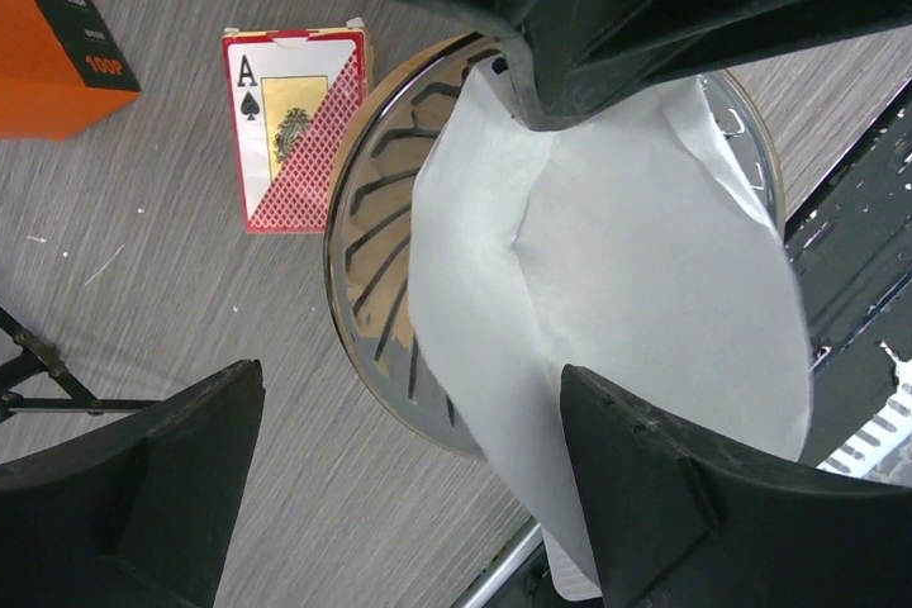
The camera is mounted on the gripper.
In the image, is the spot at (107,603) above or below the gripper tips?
below
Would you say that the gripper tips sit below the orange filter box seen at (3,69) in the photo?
yes
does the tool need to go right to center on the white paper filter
yes
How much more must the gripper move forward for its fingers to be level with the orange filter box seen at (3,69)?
0.106 metres
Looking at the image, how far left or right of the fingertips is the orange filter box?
0.145 metres to the left
